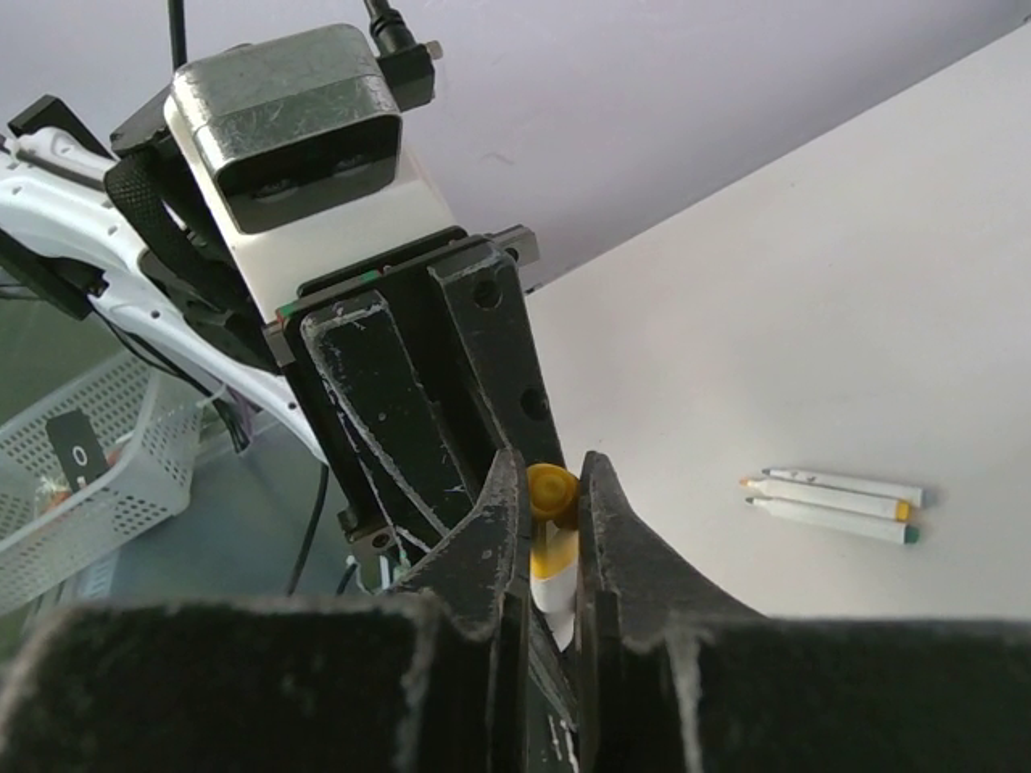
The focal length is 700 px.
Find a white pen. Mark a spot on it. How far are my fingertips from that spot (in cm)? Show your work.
Where the fingertips would meet: at (559, 465), depth ≈ 14.9 cm
White pen: at (894, 532), depth ≈ 43.1 cm
Forward = object depth − fingertip depth = 43.1 − 14.9 = 28.2 cm
Right of the fingertips ≈ 20.6 cm
Down from the fingertips ≈ 7.4 cm
Total distance = √(forward² + right² + down²) = √(28.2² + 20.6² + 7.4²) = 35.7 cm
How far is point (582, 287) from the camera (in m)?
0.718
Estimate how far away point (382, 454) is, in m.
0.178
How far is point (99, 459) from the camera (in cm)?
71.2
